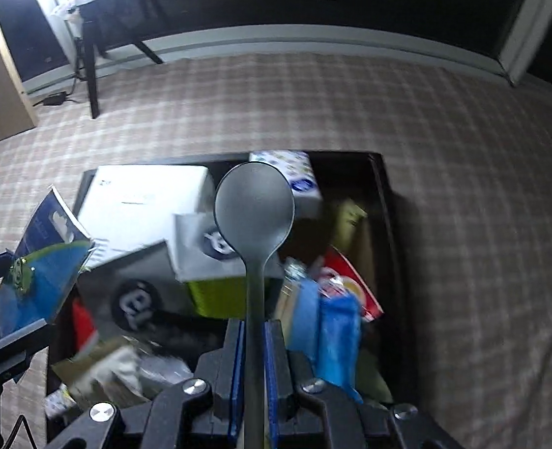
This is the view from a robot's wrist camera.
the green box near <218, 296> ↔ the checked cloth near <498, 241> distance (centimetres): 33
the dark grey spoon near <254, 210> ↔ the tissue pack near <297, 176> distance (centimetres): 12
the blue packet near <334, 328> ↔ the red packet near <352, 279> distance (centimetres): 4
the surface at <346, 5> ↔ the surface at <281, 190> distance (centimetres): 49
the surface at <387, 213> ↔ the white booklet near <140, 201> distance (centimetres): 22
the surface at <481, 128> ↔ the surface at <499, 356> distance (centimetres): 33
